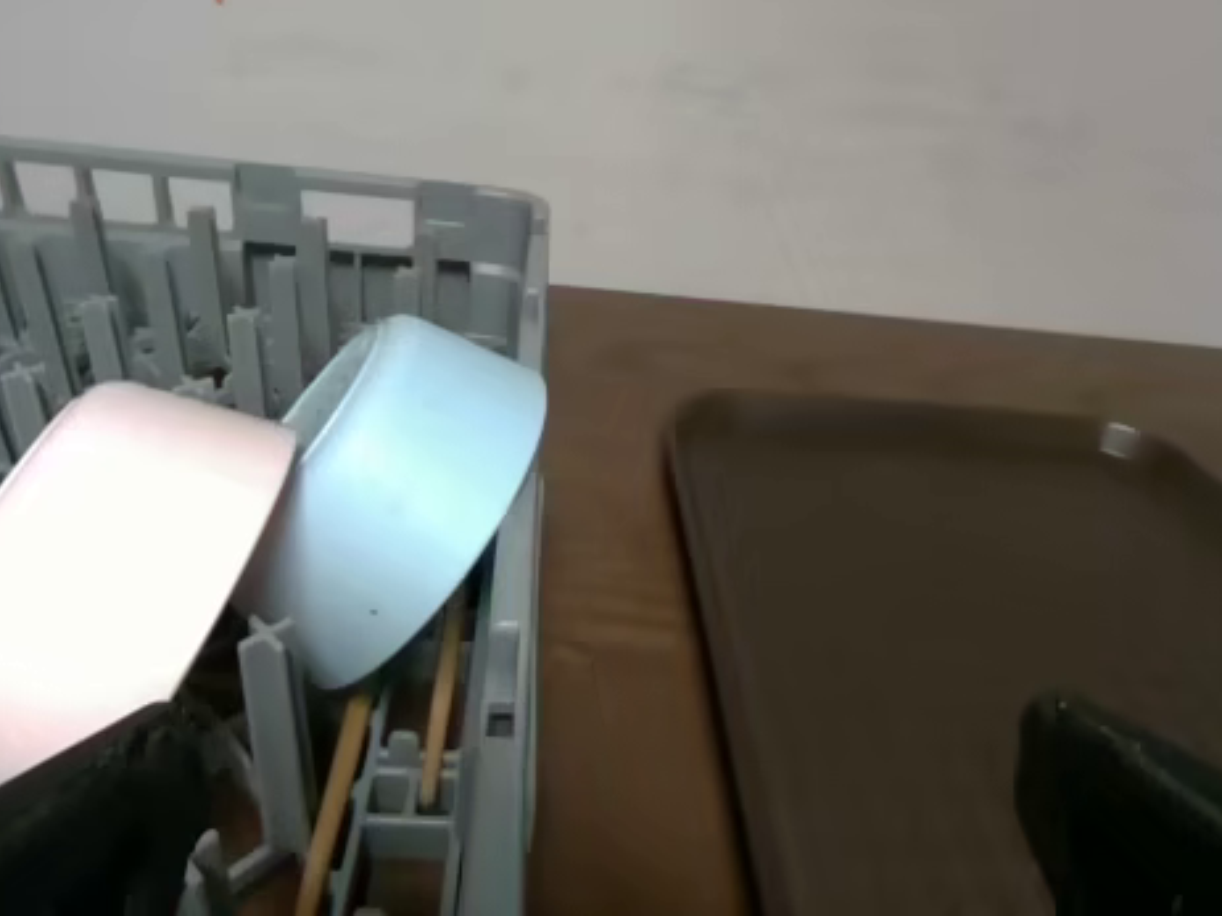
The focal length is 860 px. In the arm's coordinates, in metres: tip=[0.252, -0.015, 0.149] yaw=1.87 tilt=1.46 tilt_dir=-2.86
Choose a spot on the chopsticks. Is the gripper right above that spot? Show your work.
Chopsticks: pixel (341, 785)
Where the gripper would land: below the picture
Offset right in the picture ≈ -0.054 m
Offset up in the picture ≈ 0.088 m
Picture right, in the arm's axes = (cos(yaw), sin(yaw)) = (cos(1.87), sin(1.87)) = (-0.295, 0.956)
Picture up, in the arm's axes = (-sin(yaw), cos(yaw)) = (-0.956, -0.295)
Move = offset right × picture right + offset up × picture up = -0.054 × (-0.295, 0.956) + 0.088 × (-0.956, -0.295) = (-0.068, -0.078) m
Goal = tip + move = (0.252, -0.015) + (-0.068, -0.078) = (0.184, -0.093) m
Length of the move = √((-0.068)² + (-0.078)²) = 0.103 m
Lined up (within 0.02 m)? 0.103 ≥ 0.02, so no
